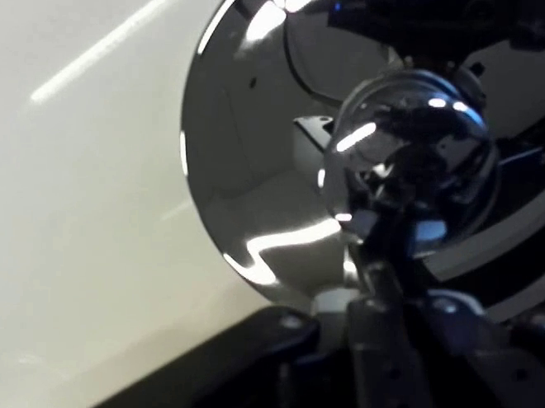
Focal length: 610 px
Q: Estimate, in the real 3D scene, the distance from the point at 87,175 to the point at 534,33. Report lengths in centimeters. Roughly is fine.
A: 16 cm
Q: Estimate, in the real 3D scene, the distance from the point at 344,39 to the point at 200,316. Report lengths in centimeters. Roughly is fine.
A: 15 cm
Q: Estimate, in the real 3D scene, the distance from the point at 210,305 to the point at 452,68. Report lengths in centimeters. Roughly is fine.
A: 15 cm
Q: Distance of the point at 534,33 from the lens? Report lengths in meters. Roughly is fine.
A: 0.17 m
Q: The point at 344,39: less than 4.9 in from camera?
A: No
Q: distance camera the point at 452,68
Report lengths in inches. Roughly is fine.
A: 7 in
